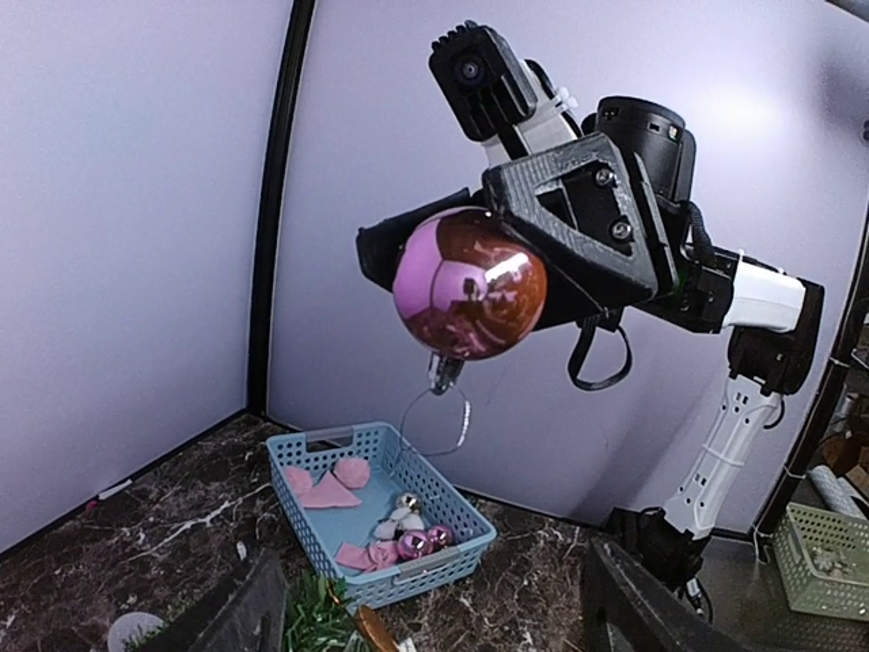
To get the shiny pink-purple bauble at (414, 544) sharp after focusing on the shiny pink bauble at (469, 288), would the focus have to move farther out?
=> yes
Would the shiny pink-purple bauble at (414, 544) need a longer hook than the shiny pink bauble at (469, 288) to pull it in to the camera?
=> yes
